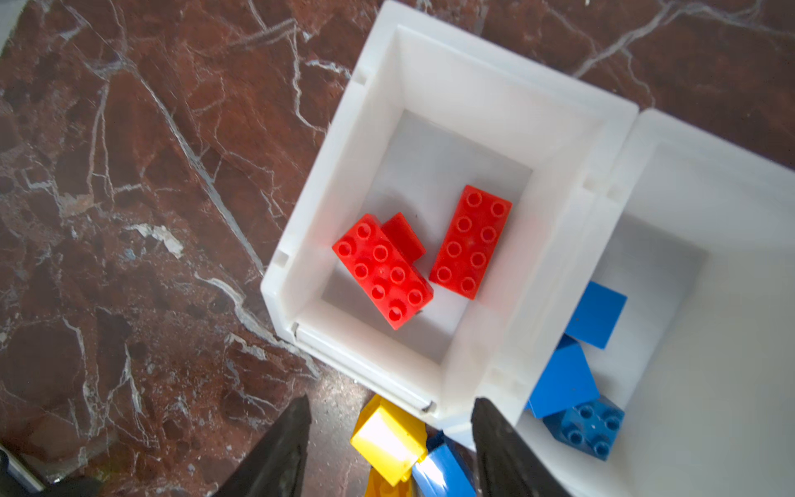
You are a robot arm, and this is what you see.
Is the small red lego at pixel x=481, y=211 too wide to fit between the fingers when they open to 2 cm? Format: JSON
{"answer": true}
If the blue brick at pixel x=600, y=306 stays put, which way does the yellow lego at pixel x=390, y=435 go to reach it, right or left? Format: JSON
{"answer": "right"}
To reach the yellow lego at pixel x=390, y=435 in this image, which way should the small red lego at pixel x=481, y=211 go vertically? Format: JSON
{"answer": "down"}
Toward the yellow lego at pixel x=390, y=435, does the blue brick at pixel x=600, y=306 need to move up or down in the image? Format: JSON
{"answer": "down"}
